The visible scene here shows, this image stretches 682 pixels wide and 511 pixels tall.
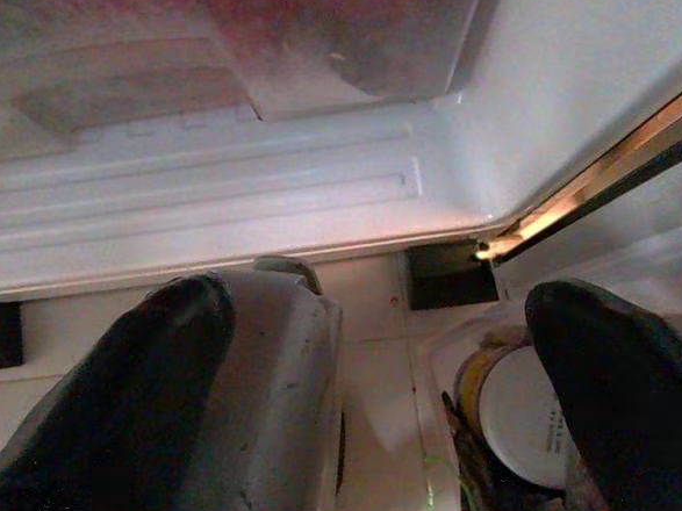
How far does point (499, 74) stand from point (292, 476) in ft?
0.876

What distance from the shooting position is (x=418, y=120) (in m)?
0.392

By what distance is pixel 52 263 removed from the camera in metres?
0.443

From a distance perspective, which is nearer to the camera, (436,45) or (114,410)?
(114,410)

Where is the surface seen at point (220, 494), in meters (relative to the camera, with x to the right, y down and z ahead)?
(-0.022, 0.044, 0.087)

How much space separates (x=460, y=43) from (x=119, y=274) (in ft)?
1.160

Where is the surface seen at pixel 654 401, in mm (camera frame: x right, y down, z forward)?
(44, 21, 65)

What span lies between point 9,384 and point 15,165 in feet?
0.828

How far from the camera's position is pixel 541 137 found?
0.269 m

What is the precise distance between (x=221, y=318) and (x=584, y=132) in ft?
0.660

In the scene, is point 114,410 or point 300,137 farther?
point 300,137

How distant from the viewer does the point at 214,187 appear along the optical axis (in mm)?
404

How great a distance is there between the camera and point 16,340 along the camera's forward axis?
20.18 inches

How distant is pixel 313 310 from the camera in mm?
146

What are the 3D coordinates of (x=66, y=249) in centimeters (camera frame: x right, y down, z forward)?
(-25.1, -0.6, 43.7)

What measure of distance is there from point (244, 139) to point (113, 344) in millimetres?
353

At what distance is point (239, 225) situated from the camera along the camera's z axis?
16.87 inches

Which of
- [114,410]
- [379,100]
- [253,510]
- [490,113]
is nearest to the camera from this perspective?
[114,410]

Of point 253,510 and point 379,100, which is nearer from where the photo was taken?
point 253,510

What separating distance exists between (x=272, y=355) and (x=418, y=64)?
12.10 inches

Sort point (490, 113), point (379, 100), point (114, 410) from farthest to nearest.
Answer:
point (379, 100), point (490, 113), point (114, 410)

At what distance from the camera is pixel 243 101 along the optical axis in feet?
1.310

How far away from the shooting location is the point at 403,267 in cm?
49.1
